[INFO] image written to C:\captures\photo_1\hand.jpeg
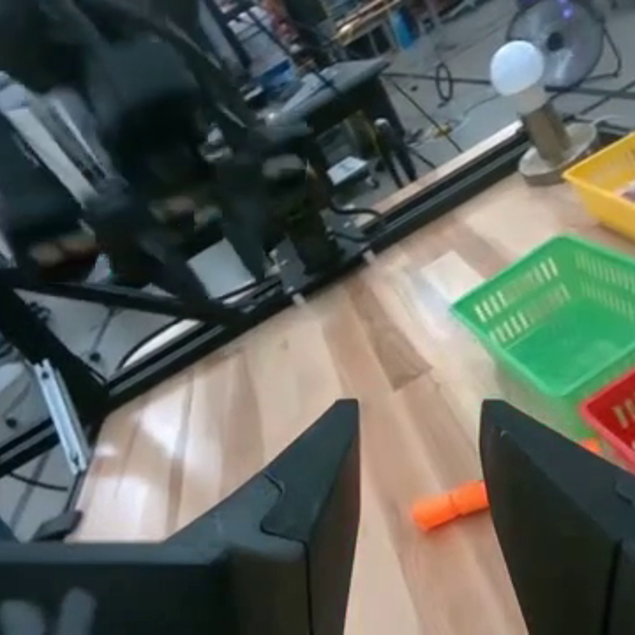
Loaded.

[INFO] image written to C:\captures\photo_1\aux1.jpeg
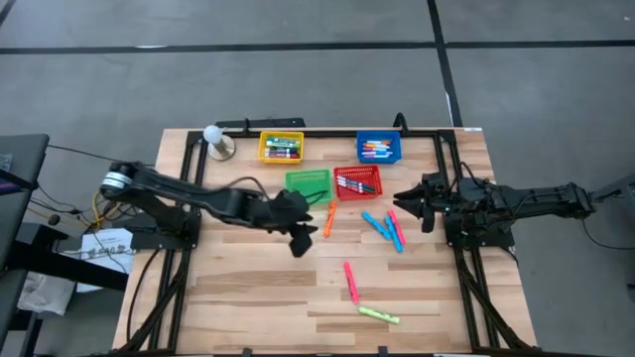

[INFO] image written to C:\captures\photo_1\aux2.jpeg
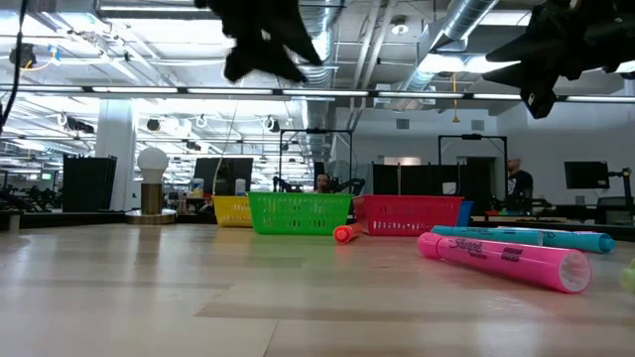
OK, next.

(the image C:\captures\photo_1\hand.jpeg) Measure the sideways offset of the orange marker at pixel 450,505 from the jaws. Right 41 millimetres.
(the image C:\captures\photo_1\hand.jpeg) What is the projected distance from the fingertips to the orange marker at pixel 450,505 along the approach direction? 195 millimetres.
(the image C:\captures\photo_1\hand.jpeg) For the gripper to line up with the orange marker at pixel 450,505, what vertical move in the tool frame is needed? Down 176 millimetres.
